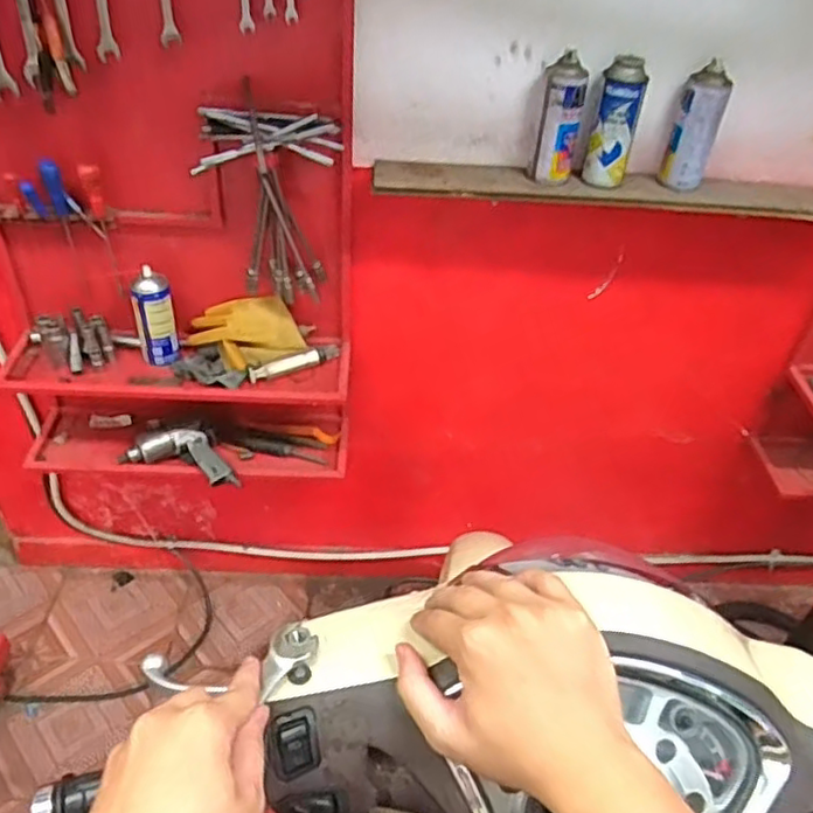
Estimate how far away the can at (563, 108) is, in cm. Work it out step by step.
Opposite edges: (571, 49), (552, 183)
Real size ≈ 19.9 cm
Apparent size = √((571 - 552)² + (183 - 49)²) = 135 px
Focal length ≈ 740 px
Distance = focal length × real size / apparent size = 740 × 19.9 / 135 = 109.1 cm
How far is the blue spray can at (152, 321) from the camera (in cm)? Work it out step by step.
Opposite edges: (144, 264), (165, 366)
Real size ≈ 17.9 cm
Apparent size = √((165 - 144)² + (366 - 264)²) = 104 px
Distance = focal length × real size / apparent size = 740 × 17.9 / 104 = 127.4 cm
